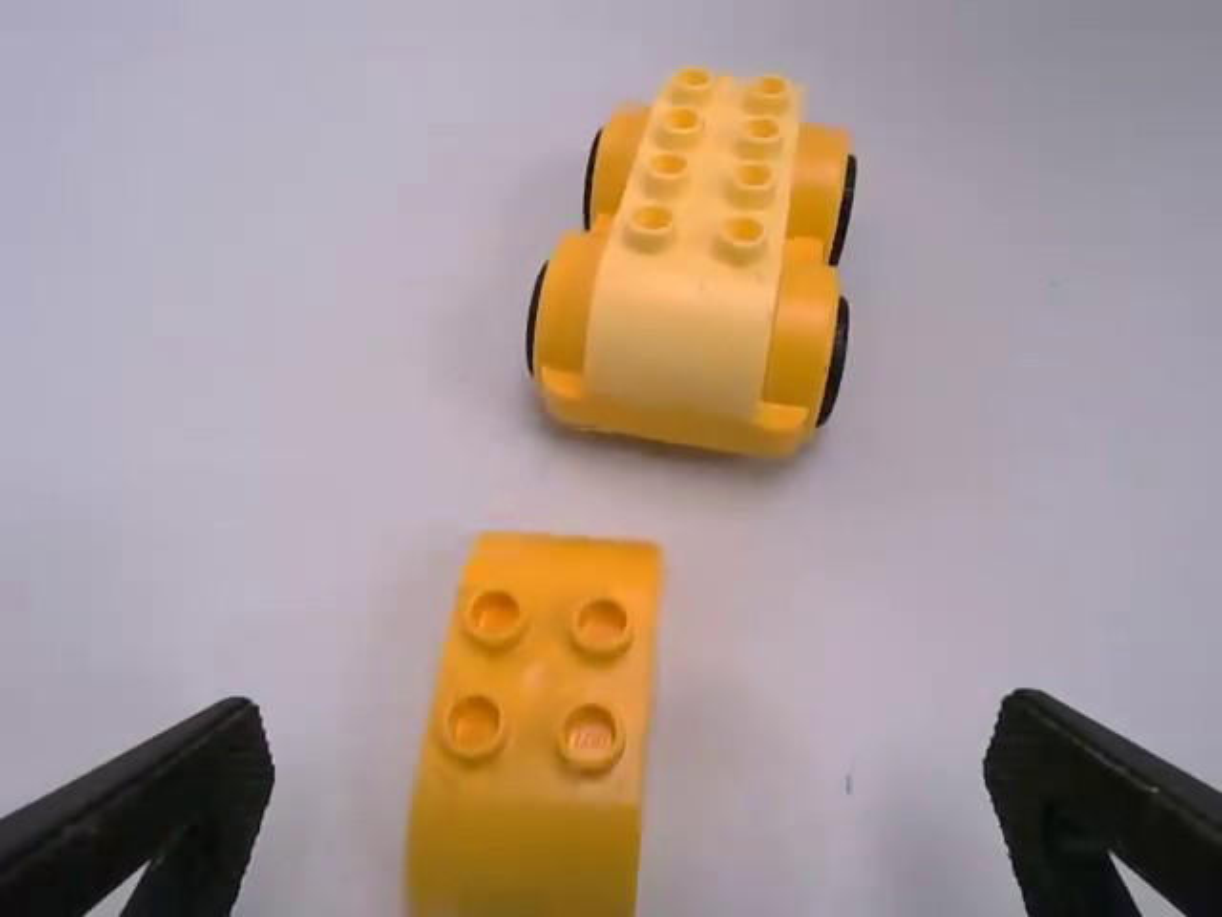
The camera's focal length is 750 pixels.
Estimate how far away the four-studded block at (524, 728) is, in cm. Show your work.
Physical size ≈ 3.0 cm
Opposite edges: (428, 721), (647, 738)
Size in pixels = sqrt((647 - 428)^2 + (738 - 721)^2) = 220 px
Depth = focal length * physical size / size in pixels = 750 * 3.0 / 220 = 10.2 cm
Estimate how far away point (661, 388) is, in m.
0.136
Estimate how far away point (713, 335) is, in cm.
13.1
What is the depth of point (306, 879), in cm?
11.2
